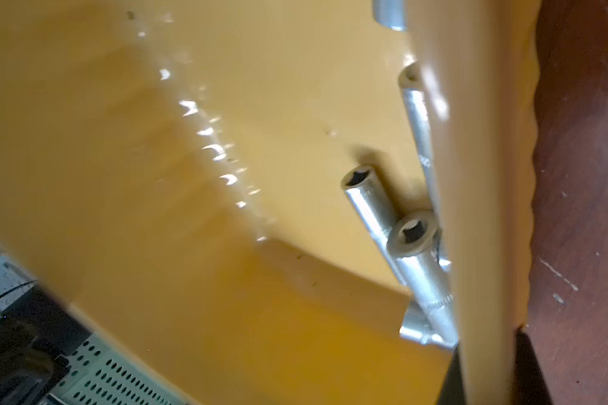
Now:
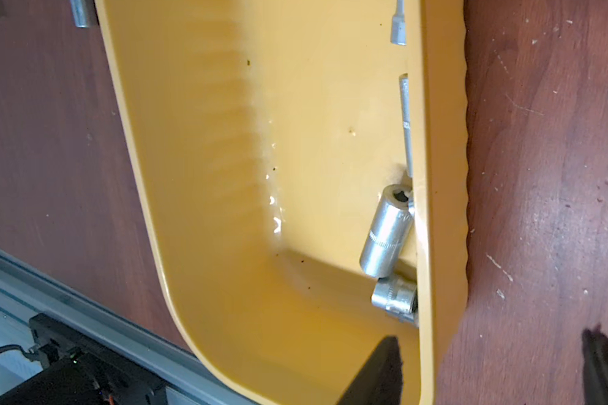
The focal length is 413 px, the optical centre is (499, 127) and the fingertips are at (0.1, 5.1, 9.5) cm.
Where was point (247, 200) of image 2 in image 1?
[203, 205]
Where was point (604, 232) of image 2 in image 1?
out of view
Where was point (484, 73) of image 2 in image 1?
[558, 16]
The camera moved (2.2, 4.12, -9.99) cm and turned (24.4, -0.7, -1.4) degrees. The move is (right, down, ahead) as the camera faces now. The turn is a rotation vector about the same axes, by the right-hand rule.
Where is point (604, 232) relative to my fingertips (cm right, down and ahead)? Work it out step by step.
Same point in image 1: out of view, so can't triangulate
Depth: about 19.2 cm
Right of the camera: about 4.9 cm
Down from the camera: about 4.6 cm
Offset = (right, down, depth) - fingertips = (4.9, 4.6, 19.2) - (0.1, 5.1, 9.5) = (4.8, -0.5, 9.7) cm
Between the fingers? no
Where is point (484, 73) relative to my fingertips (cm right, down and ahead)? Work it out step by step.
Same point in image 1: (558, 16)
Lens distortion: small
With the camera's turn undone = (558, 16) rotated by (-24.4, 0.7, 1.4) degrees = (562, 197)
Parallax in y = 197 - 73 = 124 px
Pixels from centre = 197 - 127 = 70 px
Depth = (focal length * move down - pixels from centre * move ahead) / parallax = (413 * 4.12 - 70 * (-9.99)) / 124 = (1701.56 - (-699.3)) / 124 = 2400.86 / 124 = 19.4 cm
Right of the camera = (x - centre x) * depth / focal length = (484 - 499) * 19.4 / 413 = -0.7 cm
Down from the camera = (y - centre y) * depth / focal length = (73 - 127) * 19.4 / 413 = -2.5 cm
Offset = (right, down, depth) - fingertips = (-0.7, -2.5, 19.4) - (0.1, 5.1, 9.5) = (-0.8, -7.6, 9.9) cm
Between the fingers? no
